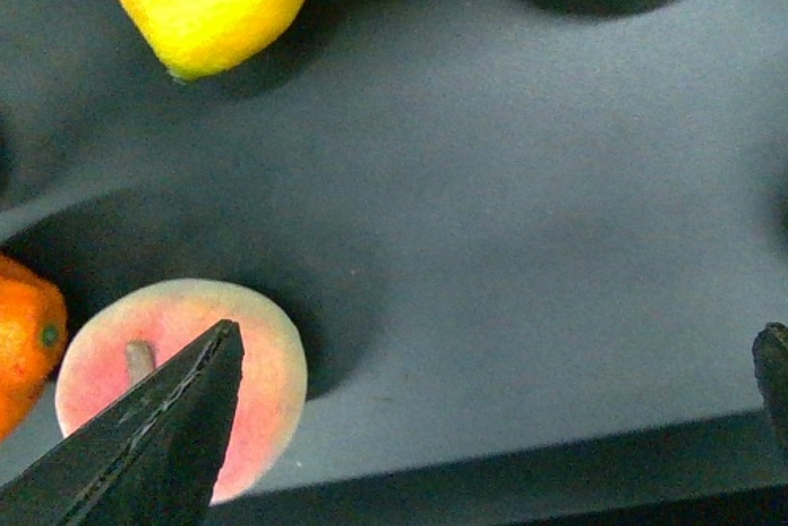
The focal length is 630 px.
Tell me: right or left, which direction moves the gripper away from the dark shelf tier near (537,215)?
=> Left
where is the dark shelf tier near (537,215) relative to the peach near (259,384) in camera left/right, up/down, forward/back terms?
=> Right: 3.7 in, up: 2.2 in, forward: 0.5 in
